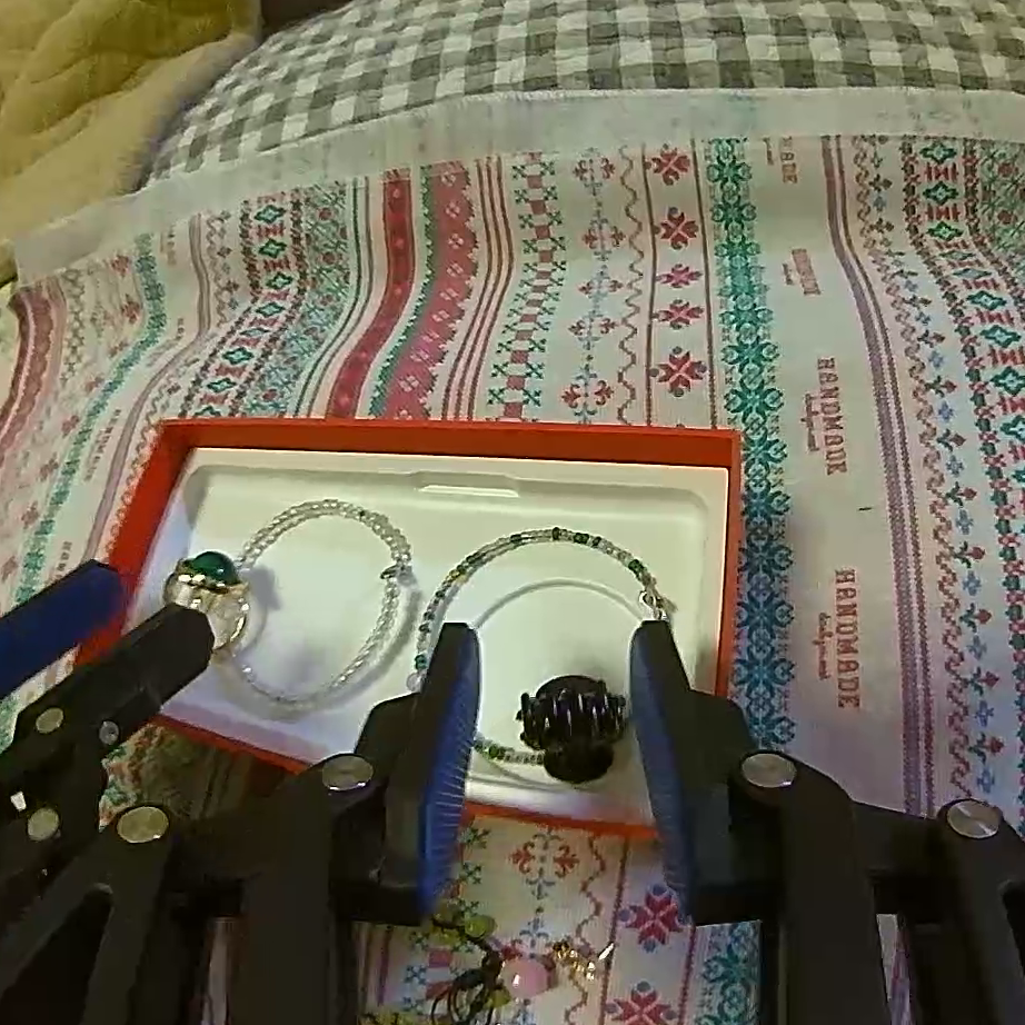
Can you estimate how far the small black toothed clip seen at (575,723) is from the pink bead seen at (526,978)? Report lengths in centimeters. 8 centimeters
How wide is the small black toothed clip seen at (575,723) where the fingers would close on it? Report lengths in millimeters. 22 millimeters
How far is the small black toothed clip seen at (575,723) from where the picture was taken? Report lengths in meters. 0.14 meters
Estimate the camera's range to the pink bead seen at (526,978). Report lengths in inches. 6 inches
